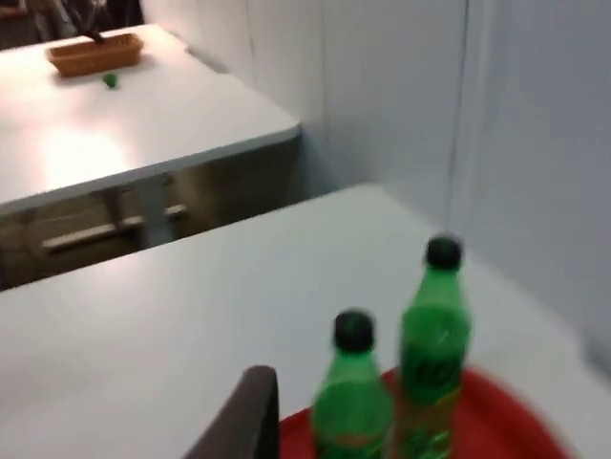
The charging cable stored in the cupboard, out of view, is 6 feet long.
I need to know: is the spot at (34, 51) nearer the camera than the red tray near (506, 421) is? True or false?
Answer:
false
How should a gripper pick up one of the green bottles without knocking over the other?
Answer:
Lower the gripper from above and grip one bottle gently near its neck, keeping clear of the other.
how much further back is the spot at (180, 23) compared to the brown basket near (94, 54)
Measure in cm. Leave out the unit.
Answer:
32.2
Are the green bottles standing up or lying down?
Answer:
Both green bottles are standing upright.
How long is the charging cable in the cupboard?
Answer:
6 feet
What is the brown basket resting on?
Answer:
The far white table
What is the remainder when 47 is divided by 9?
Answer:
2
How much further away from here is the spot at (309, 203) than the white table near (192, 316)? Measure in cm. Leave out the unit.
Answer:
26.2
